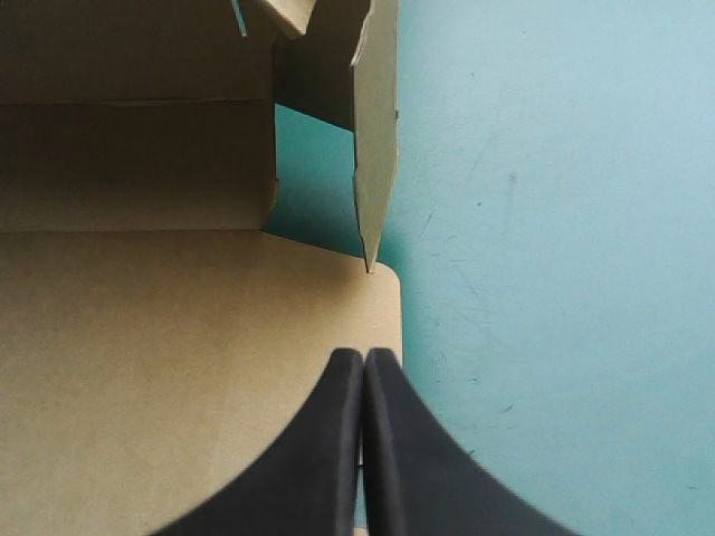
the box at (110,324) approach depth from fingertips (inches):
7.6
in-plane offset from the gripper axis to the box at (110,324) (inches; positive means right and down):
[-5.9, 3.6]
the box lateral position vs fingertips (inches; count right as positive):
-5.9
